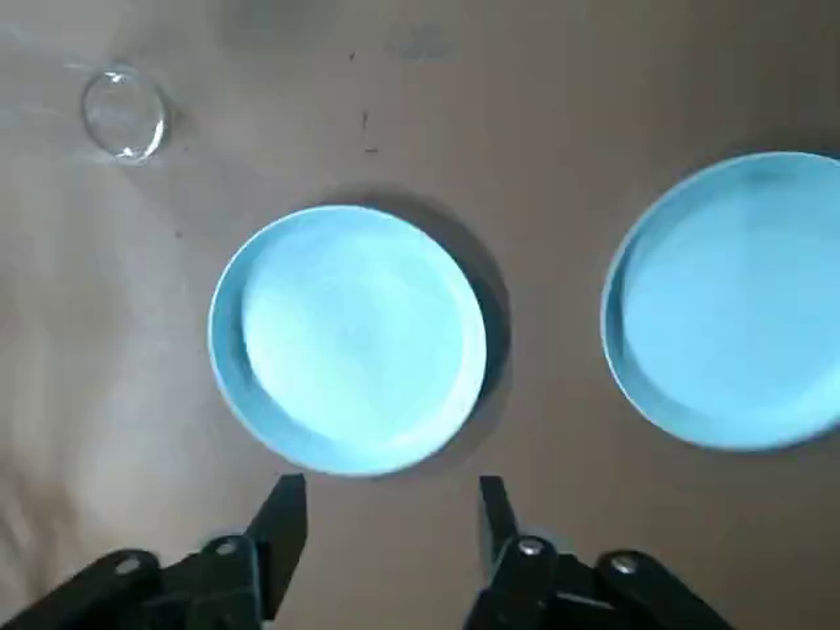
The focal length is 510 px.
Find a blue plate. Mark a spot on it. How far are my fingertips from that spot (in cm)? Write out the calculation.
Where the fingertips would meet: pixel (393, 495), depth ≈ 15.6 cm
Blue plate: pixel (348, 344), depth ≈ 36.2 cm
Forward = object depth - fingertip depth = 36.2 - 15.6 = 20.6 cm
Right of the fingertips ≈ -4.3 cm
Down from the fingertips ≈ -3.5 cm
Total distance = sqrt(forward^2 + right^2 + down^2) = sqrt(20.6^2 + (-4.3)^2 + (-3.5)^2) = 21.3 cm
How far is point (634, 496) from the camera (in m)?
0.378
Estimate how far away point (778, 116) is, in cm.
30.9
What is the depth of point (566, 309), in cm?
34.7
